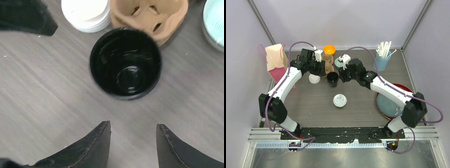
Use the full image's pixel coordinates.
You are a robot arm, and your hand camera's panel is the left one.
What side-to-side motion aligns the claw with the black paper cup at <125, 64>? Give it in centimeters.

Something like 1.5 centimeters to the left.

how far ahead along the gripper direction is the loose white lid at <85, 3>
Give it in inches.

About 10.5 inches.

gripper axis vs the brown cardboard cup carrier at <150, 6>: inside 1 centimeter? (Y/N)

N

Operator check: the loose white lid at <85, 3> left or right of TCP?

Should be left.

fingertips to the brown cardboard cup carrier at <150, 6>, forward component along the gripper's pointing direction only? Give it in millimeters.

I'd say 259 millimeters.

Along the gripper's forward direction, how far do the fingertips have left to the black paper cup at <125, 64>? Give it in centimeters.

17.5 centimeters forward.

